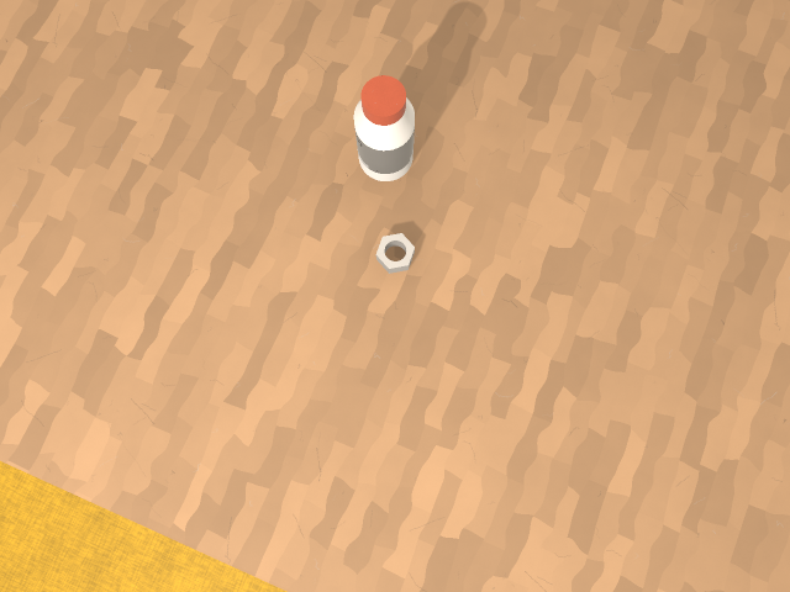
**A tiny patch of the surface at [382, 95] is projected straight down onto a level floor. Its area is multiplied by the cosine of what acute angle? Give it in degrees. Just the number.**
0

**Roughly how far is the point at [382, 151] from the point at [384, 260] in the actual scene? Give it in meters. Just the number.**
0.081

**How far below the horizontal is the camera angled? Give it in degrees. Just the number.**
77

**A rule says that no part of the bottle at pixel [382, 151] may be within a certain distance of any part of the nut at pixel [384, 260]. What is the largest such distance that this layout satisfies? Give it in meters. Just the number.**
0.048

